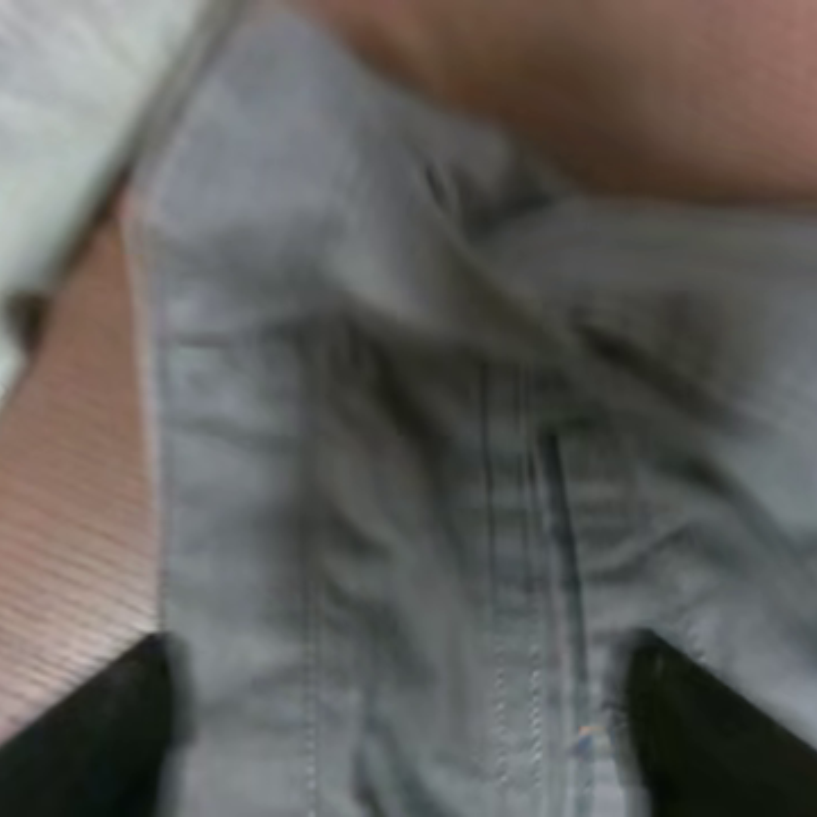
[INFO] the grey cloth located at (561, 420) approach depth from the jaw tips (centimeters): 9.6
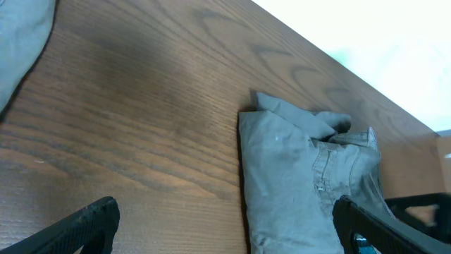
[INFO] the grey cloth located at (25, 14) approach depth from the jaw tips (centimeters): 15.4
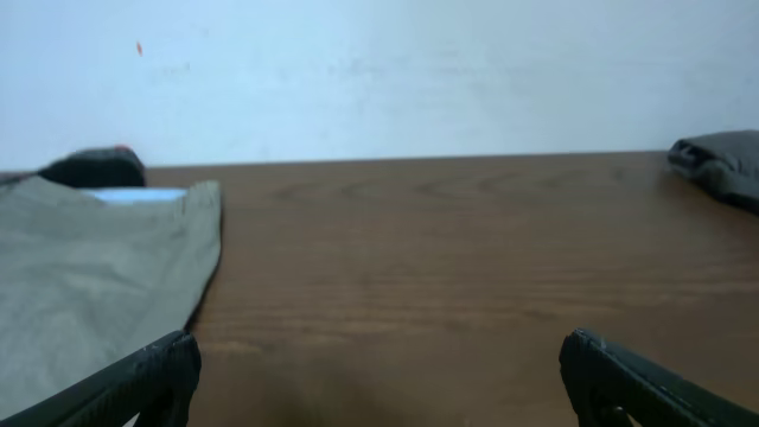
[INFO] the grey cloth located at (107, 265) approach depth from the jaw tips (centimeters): 21.6
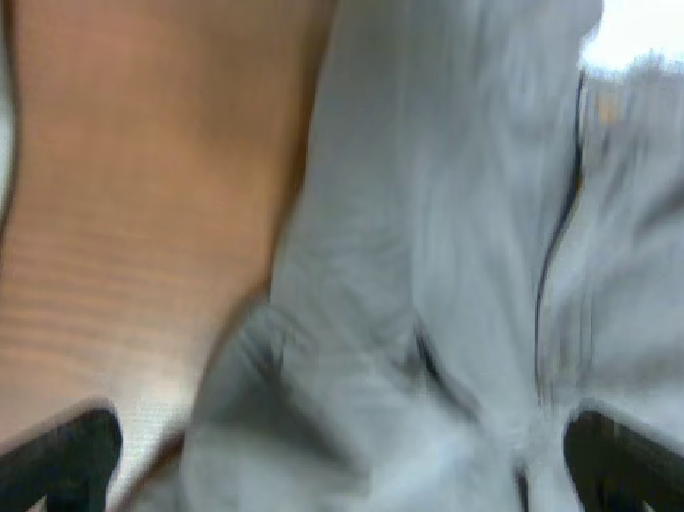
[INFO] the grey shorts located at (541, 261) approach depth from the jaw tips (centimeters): 20.9
